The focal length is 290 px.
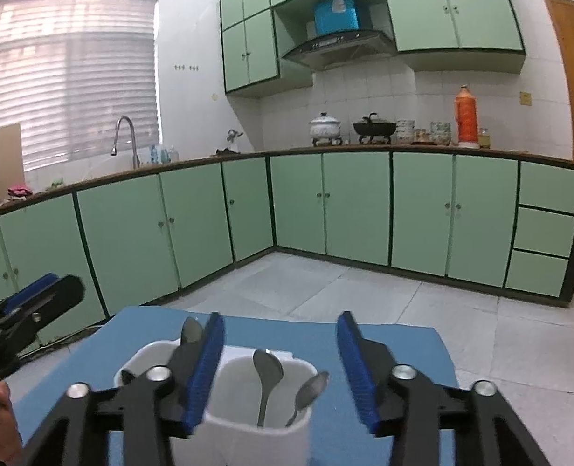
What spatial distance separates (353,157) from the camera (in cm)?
165.3

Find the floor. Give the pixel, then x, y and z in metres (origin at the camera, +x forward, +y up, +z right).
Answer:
[514, 324], at (1.022, -0.427, 1.115)

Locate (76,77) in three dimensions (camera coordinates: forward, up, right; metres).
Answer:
(1.329, 1.078, -1.406)

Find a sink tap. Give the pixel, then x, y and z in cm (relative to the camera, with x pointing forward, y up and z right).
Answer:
(134, 141), at (164.2, 61.7, -100.2)

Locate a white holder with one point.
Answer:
(252, 454)

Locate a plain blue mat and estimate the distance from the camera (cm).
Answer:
(397,338), 38.5 cm

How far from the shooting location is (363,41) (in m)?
1.497

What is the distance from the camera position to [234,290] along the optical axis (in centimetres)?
169.2

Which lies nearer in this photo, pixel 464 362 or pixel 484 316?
pixel 464 362

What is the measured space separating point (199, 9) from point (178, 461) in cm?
293.5

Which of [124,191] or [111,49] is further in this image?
[111,49]

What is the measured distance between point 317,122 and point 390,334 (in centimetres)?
182.4

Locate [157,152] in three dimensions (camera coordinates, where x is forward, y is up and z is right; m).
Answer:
(1.907, 0.601, -0.944)

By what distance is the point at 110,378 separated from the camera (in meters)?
0.315

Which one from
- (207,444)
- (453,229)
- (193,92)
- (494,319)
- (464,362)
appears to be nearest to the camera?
(207,444)

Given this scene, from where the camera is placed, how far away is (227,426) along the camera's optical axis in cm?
14.0

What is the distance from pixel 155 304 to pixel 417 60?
219.1 centimetres

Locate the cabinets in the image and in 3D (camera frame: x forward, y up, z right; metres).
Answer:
[355,207], at (1.744, 0.159, 0.424)

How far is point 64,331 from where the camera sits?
1.083 meters

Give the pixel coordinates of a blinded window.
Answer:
(71, 72)

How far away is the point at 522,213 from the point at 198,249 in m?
1.844

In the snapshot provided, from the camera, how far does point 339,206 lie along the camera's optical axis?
181.6 centimetres

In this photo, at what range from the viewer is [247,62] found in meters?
2.070
